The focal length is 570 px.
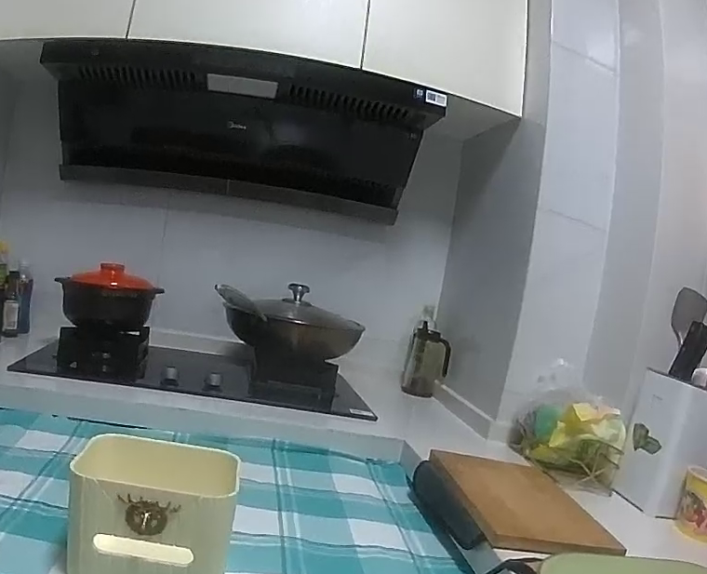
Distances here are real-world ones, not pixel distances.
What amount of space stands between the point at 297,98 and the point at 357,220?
0.413 m

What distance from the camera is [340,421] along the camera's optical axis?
3.493ft

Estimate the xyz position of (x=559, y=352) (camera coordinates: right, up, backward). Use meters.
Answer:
(0.447, -0.115, -1.181)

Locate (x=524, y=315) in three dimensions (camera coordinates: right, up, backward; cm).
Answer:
(35.6, -4.4, -116.4)

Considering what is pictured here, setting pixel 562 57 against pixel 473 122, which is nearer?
pixel 562 57

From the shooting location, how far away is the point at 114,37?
1.080 meters

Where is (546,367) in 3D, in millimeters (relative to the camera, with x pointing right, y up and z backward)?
(417, -150, -1177)

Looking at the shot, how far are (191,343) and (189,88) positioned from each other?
676mm

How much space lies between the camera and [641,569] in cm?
60.7

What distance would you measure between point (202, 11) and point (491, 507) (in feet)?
3.576

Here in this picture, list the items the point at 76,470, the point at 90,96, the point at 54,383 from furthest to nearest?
the point at 90,96 > the point at 54,383 > the point at 76,470

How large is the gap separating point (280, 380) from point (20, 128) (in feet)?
3.354

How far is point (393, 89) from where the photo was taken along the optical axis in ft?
3.989

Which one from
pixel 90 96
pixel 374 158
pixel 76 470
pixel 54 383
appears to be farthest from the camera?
pixel 374 158

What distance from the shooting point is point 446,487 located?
0.794 m

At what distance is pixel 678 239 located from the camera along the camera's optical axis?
1.045m

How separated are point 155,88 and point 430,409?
3.259 ft

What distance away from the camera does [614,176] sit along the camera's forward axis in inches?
46.95

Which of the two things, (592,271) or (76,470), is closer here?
(76,470)

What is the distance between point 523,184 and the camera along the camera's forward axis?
1237 millimetres

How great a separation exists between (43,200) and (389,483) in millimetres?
1173

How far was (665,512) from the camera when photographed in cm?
89.2

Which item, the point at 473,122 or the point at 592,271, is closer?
the point at 592,271
